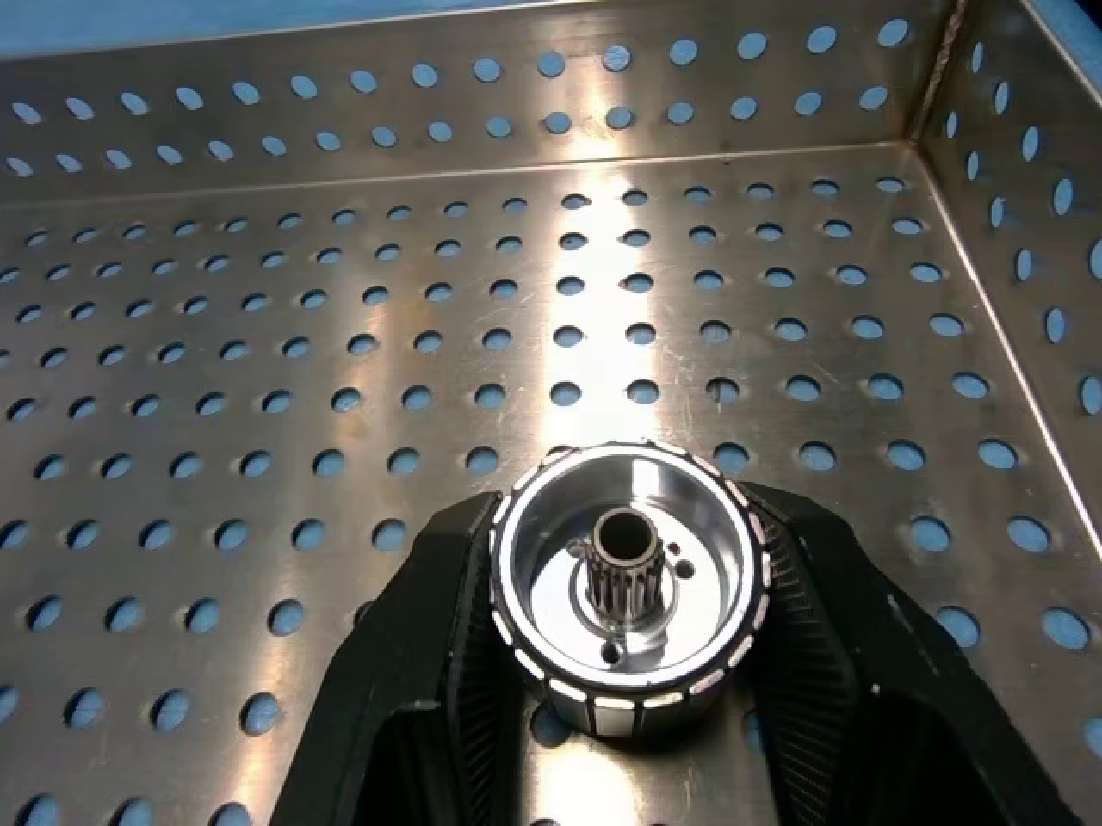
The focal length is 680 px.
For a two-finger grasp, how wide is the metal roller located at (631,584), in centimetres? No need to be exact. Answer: around 3 cm
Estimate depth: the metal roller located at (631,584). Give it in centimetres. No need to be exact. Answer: around 9 cm
